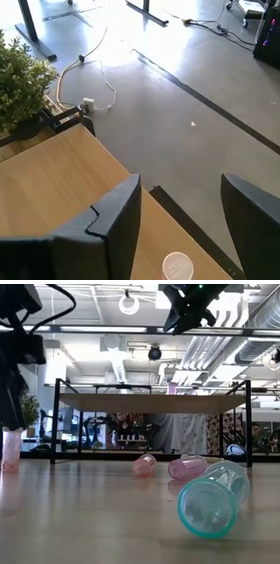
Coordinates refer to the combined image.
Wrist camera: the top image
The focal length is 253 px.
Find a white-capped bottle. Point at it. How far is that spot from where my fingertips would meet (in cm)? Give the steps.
Where the fingertips would meet: pixel (186, 182), depth ≈ 10.9 cm
White-capped bottle: pixel (178, 267), depth ≈ 21.0 cm
Forward = object depth − fingertip depth = 21.0 − 10.9 = 10.1 cm
Right of the fingertips ≈ 0.3 cm
Down from the fingertips ≈ 8.8 cm
Straight-line distance = √(forward² + right² + down²) = √(10.1² + 0.3² + 8.8²) = 13.4 cm
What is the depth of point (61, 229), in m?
0.061
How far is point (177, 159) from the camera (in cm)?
160.5
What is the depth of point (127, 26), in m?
2.719
